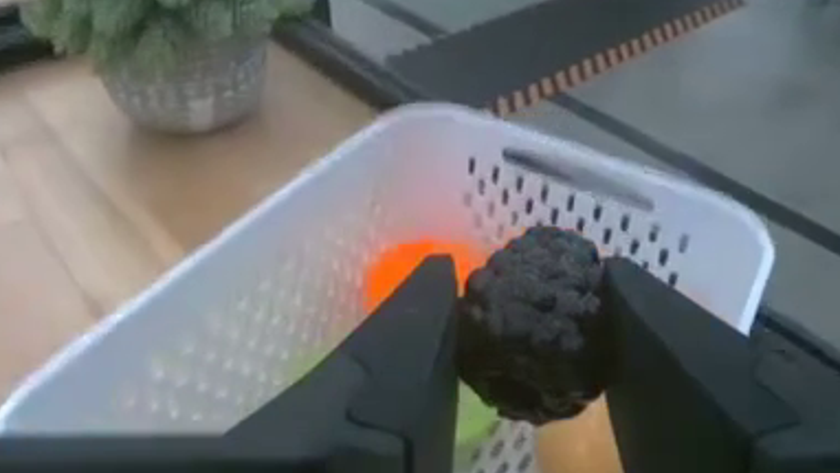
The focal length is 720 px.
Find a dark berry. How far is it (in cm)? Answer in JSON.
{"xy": [535, 326], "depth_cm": 9.6}
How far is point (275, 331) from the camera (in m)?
0.25
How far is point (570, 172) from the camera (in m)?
0.27
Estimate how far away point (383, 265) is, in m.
0.28
